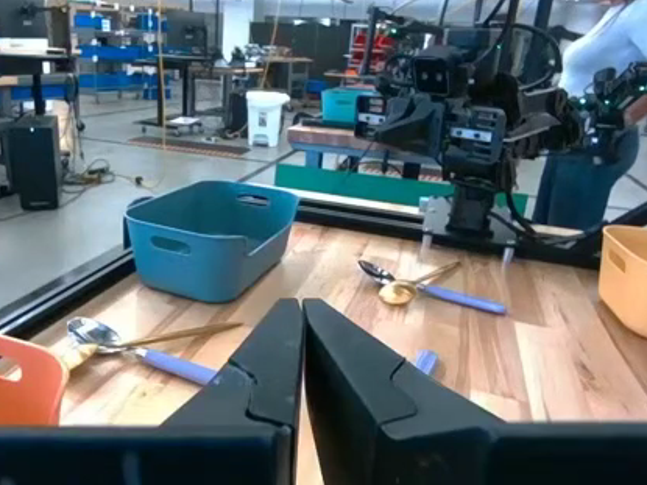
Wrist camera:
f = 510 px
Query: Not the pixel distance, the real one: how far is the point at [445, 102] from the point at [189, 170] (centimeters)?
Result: approximately 409.8 cm
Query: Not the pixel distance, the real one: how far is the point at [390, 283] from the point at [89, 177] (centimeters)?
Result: approximately 389.3 cm
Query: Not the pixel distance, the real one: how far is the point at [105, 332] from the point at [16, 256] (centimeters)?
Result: approximately 261.9 cm
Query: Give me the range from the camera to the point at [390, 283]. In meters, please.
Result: approximately 0.591 m
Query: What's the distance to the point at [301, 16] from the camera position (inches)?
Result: approximately 199.3 in
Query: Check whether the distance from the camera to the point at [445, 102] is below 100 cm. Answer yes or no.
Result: yes
